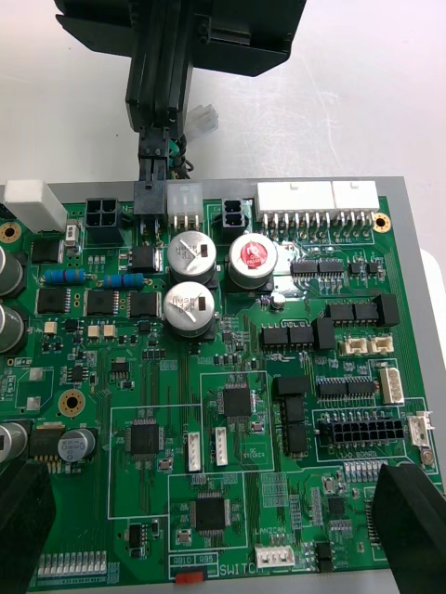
Find the distance between the surface at (430,342) and the camera. -> Roughly 14.0 centimetres from the viewpoint.
Guess how far the circuit board @ (233,372) is from the lens. -> I'd say 13.6 centimetres.
Checking: how far is the surface at (425,342) from my camera right now? -> 14.0 centimetres, roughly.
What's the z-distance of the surface at (359,55) from the camera? -> The camera is 39.0 centimetres from the surface at (359,55).
Which is nearer to us in this shot, the surface at (68,185) or the surface at (171,264)? -> The surface at (171,264), it seems.
Report the depth value at the surface at (102,356). -> Roughly 13.6 centimetres.
So how far is the circuit board @ (233,372) from the surface at (425,342)? -> 7.5 centimetres
